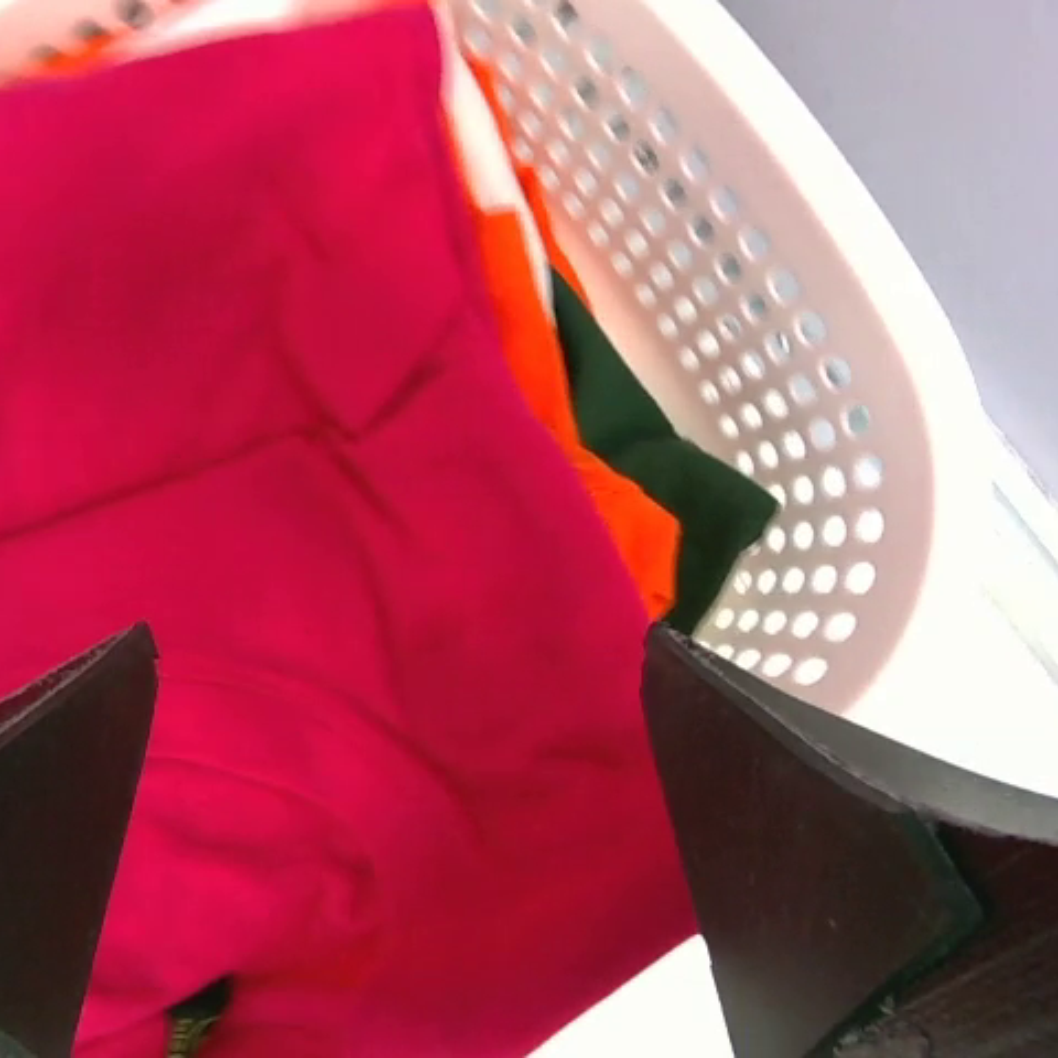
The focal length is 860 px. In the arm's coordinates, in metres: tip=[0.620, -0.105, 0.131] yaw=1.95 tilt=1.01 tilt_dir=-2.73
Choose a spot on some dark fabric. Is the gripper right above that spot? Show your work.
Dark fabric: pixel (721, 508)
Where the gripper would land: (406, 652)
Error right in the picture ≈ 0.079 m
Error up in the picture ≈ 0.036 m
Picture right, in the arm's axes = (cos(yaw), sin(yaw)) = (cos(1.95), sin(1.95)) = (-0.370, 0.929)
Picture up, in the arm's axes = (-sin(yaw), cos(yaw)) = (-0.929, -0.370)
Move = error right × picture right + error up × picture up = 0.079 × (-0.370, 0.929) + 0.036 × (-0.929, -0.370) = (-0.063, 0.060) m
Goal = tip + move = (0.620, -0.105) + (-0.063, 0.060) = (0.557, -0.045) m
Length of the move = √((-0.063)² + 0.060²) = 0.087 m
Lined up (within 0.02 m)? 0.087 ≥ 0.02, so no
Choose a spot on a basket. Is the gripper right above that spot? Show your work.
Basket: pixel (750, 281)
Where the gripper would land: (406, 652)
Error right in the picture ≈ 0.078 m
Error up in the picture ≈ 0.082 m
Picture right, in the arm's axes = (cos(yaw), sin(yaw)) = (cos(1.95), sin(1.95)) = (-0.370, 0.929)
Picture up, in the arm's axes = (-sin(yaw), cos(yaw)) = (-0.929, -0.370)
Move = error right × picture right + error up × picture up = 0.078 × (-0.370, 0.929) + 0.082 × (-0.929, -0.370) = (-0.105, 0.042) m
Goal = tip + move = (0.620, -0.105) + (-0.105, 0.042) = (0.515, -0.063) m
Length of the move = √((-0.105)² + 0.042²) = 0.113 m
Lined up (within 0.02 m)? 0.113 ≥ 0.02, so no
